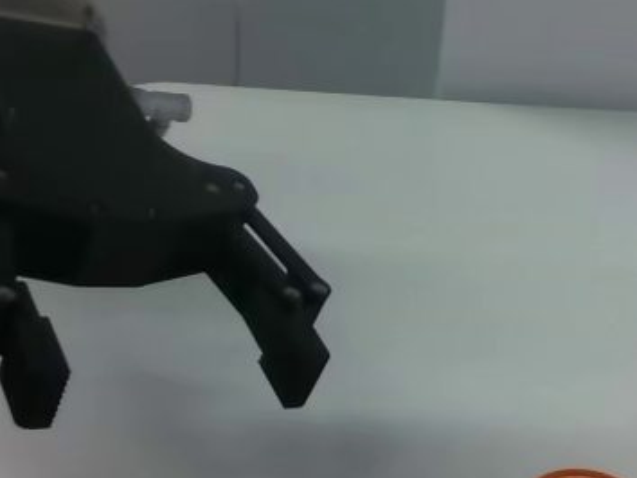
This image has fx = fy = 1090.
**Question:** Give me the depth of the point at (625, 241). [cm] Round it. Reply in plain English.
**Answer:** The distance between the lens and the point at (625, 241) is 52 cm.

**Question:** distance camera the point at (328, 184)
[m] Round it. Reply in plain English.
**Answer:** Measured from the camera, the point at (328, 184) is 0.57 m away.

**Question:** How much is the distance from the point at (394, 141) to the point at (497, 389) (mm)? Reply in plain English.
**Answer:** The Euclidean distance from the point at (394, 141) to the point at (497, 389) measures 258 mm.

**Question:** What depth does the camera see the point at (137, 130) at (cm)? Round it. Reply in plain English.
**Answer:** Looking through the camera, the point at (137, 130) is about 29 cm away.

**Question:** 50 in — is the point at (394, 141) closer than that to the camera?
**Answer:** Yep.

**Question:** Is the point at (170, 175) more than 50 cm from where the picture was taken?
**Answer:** Nope.

